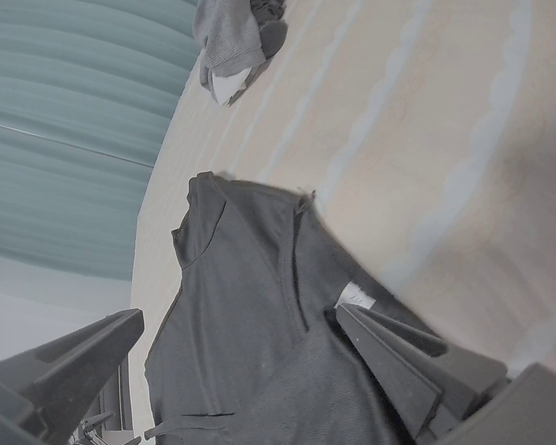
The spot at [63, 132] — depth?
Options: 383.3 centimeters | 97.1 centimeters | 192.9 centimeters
97.1 centimeters
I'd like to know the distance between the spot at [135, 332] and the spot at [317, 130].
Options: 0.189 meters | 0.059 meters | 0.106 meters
0.189 meters
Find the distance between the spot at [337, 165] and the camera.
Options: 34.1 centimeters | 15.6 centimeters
15.6 centimeters
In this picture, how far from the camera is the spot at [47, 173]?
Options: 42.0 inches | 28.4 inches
42.0 inches
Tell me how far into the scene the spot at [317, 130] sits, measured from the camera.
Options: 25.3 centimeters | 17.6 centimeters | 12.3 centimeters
17.6 centimeters
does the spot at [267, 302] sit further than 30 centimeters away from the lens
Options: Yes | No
No
